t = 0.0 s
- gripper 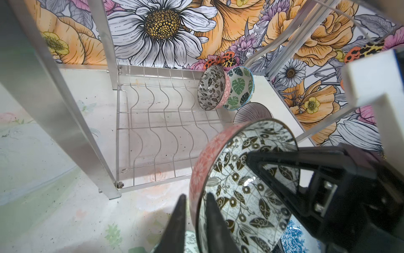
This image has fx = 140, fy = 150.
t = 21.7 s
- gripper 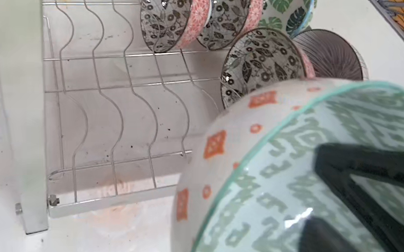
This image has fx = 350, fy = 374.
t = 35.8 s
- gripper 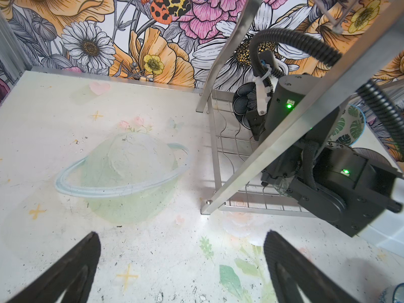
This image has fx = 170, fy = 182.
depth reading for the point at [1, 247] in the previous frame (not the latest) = 32.0 cm.
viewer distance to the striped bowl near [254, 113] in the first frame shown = 37.7 cm.
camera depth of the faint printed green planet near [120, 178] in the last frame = 33.6 cm.
